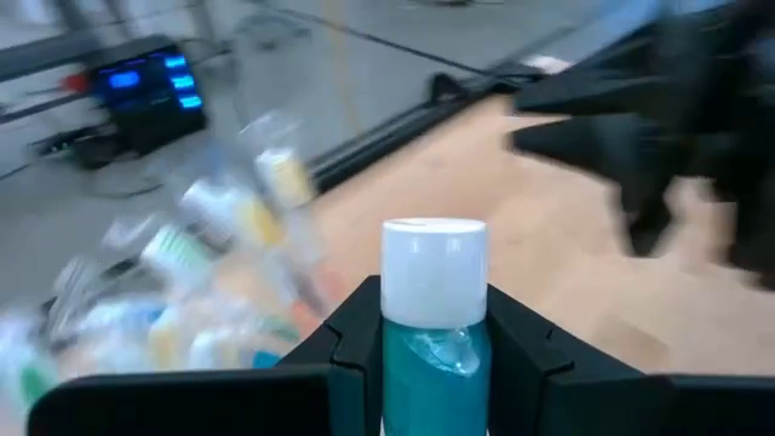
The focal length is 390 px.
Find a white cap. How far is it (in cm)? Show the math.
Location: (434, 247)
Endpoints: (382, 273), (487, 273)
Apparent size = 487 - 382 = 105 px
Physical size ≈ 2.2 cm
Depth = focal length * physical size / apparent size = 390 * 2.2 / 105 = 8.2 cm
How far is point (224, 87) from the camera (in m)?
2.65
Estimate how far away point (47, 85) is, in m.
2.10
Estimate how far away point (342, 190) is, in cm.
45.4
